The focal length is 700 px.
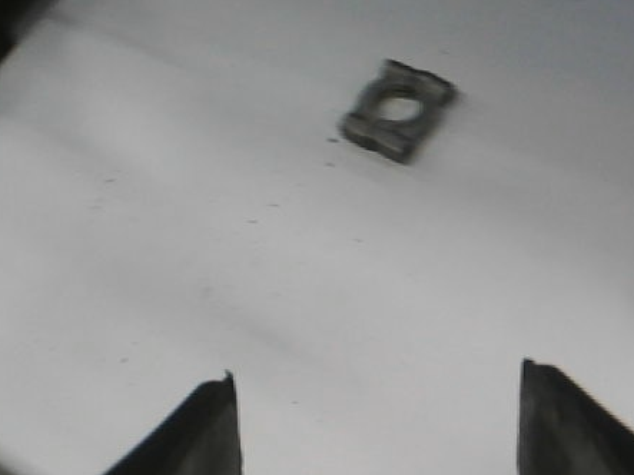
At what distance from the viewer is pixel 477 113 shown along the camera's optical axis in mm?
364

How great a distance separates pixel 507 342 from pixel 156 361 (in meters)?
0.16

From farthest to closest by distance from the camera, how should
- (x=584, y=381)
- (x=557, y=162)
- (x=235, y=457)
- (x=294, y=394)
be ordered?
(x=557, y=162) → (x=294, y=394) → (x=584, y=381) → (x=235, y=457)

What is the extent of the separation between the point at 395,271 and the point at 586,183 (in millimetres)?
102

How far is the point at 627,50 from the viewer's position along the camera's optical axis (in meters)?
0.37

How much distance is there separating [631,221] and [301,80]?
19.0 centimetres

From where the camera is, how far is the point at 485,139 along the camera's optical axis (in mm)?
356

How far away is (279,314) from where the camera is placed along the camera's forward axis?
33.2cm

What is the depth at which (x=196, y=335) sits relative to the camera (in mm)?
335

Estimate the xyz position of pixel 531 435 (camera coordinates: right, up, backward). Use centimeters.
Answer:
(3.2, -3.0, -10.5)

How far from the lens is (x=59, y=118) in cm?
41.4

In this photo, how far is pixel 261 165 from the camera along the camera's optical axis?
374mm

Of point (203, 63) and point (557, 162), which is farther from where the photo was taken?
point (203, 63)

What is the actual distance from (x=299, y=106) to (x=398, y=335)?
143 millimetres

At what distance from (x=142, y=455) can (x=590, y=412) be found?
0.06m

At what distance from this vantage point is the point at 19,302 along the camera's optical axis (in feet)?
1.18

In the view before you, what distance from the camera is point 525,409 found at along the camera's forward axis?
107 mm

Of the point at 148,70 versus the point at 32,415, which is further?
the point at 148,70

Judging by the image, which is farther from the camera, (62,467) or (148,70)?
(148,70)

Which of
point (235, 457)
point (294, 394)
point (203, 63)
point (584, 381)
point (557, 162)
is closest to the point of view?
point (235, 457)

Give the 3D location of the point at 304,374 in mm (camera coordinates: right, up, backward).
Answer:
(-6, -61, -317)

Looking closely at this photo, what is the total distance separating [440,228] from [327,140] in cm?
8.0

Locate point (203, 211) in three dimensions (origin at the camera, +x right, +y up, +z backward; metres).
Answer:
(-0.058, 0.014, -0.367)
